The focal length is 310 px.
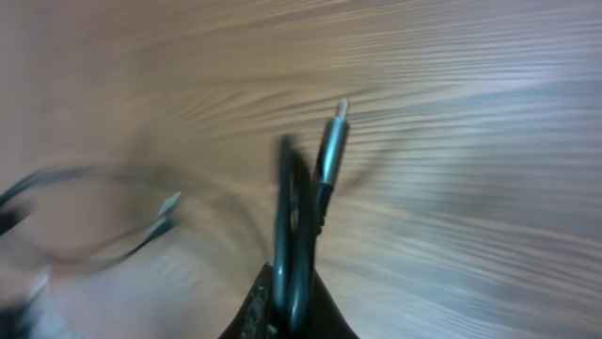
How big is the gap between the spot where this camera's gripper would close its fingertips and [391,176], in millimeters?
237

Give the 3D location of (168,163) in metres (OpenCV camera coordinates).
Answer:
(-0.212, -0.007, 0.499)

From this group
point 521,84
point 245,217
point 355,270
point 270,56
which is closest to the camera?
point 521,84

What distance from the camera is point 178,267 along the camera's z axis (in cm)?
49.8

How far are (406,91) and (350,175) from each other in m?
0.10

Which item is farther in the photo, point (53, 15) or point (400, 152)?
point (53, 15)

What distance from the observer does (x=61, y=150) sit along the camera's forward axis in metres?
0.71

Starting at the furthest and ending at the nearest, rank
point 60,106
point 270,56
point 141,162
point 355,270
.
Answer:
1. point 60,106
2. point 141,162
3. point 270,56
4. point 355,270

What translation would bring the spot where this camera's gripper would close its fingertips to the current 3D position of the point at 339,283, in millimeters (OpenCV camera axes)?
(46, 97, 252)

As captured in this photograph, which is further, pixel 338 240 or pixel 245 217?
pixel 245 217

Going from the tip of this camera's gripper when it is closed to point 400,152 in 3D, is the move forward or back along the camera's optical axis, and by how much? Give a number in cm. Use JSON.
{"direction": "forward", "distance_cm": 21.1}

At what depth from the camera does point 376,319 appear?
325mm

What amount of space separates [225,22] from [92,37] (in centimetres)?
37.7

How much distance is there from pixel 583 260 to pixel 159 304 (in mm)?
575

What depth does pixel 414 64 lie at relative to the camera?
295 millimetres

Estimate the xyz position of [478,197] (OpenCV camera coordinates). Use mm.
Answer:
(160, 26, 271)

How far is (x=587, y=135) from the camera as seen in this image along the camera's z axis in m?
0.23

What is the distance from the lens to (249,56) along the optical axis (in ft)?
1.32

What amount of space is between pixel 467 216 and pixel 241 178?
0.27 metres

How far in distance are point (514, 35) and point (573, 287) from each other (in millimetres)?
209

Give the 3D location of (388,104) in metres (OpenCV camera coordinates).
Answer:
(0.091, -0.065, 0.310)

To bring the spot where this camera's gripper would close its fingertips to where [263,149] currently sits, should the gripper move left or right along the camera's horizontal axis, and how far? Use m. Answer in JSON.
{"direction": "left", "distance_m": 0.045}

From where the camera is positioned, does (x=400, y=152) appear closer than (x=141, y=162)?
Yes

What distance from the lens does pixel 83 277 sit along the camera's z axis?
0.68 meters

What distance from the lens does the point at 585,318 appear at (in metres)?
0.24

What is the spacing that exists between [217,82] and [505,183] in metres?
0.37

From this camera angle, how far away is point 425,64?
0.29 meters
